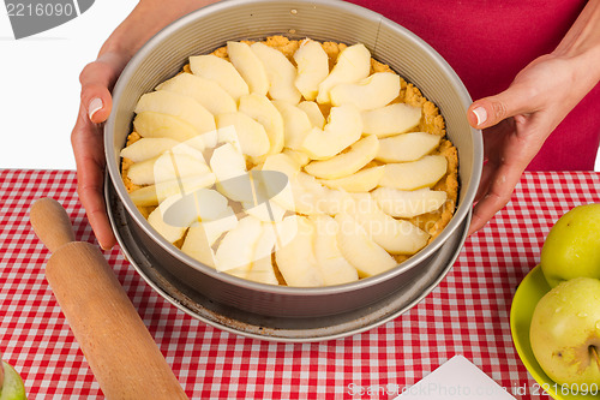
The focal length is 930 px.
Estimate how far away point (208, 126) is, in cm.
71.1
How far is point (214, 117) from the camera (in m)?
0.72
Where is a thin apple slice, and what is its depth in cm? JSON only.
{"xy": [171, 189], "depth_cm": 67.7}
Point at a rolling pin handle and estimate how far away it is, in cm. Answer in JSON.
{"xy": [51, 224], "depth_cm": 69.5}
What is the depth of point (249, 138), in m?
0.71
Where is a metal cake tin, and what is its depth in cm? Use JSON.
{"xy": [280, 324], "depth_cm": 64.3}
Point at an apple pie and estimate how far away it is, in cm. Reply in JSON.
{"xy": [292, 163], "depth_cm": 70.2}
